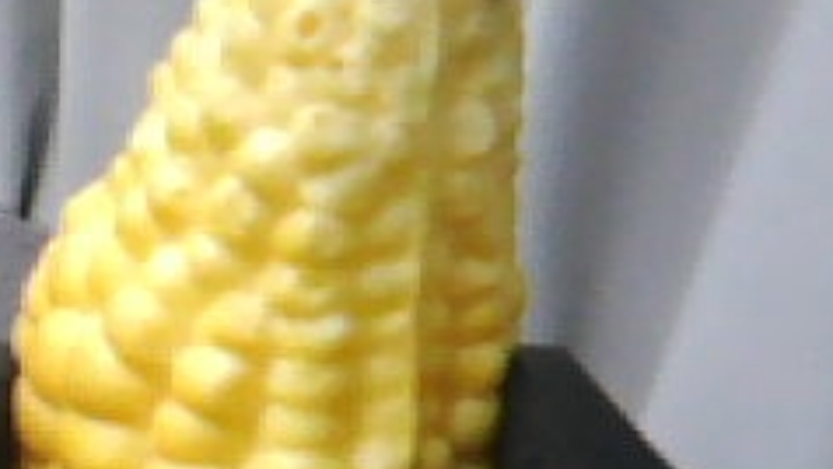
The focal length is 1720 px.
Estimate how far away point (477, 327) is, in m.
0.105
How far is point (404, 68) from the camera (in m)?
0.100
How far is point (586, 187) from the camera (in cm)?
68.1
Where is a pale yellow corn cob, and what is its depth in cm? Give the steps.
Location: (271, 313)
Opposite edges: (23, 368), (495, 390)
Size in pixels = √((495 − 23)² + (390 − 368)²) = 473 px
Real size ≈ 2.9 cm
Depth = focal length × real size / size in pixels = 1720 × 2.9 / 473 = 10.5 cm
